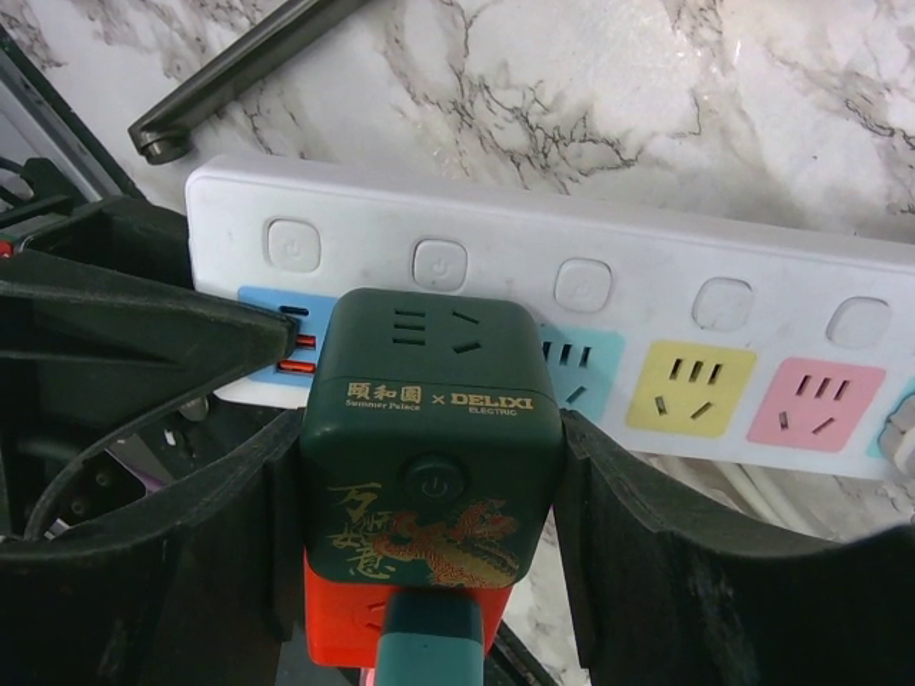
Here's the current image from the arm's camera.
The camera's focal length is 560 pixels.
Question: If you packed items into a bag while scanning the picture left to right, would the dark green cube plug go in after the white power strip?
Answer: no

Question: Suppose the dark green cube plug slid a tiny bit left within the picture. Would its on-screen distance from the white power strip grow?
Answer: yes

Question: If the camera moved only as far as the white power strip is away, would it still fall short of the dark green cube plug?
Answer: no

